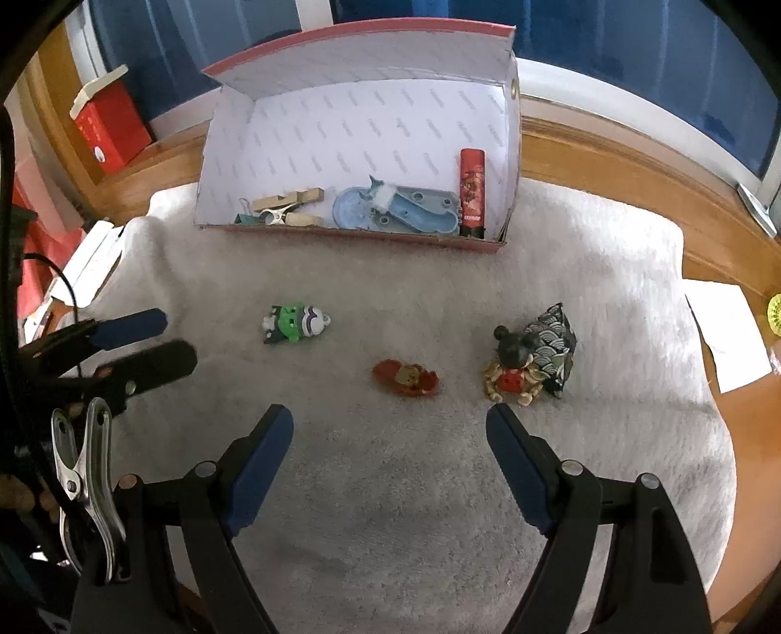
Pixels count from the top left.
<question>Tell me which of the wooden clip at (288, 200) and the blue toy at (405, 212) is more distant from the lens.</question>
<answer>The wooden clip.</answer>
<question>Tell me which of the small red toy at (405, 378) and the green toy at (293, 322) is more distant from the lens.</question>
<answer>The green toy.</answer>
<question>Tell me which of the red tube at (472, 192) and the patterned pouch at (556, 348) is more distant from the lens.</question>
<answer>The red tube.</answer>
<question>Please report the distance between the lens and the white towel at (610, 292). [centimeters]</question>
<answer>18.6 cm.</answer>
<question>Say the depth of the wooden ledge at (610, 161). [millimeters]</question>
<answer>185 mm.</answer>
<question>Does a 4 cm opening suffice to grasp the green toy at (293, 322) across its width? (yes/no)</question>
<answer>Yes.</answer>
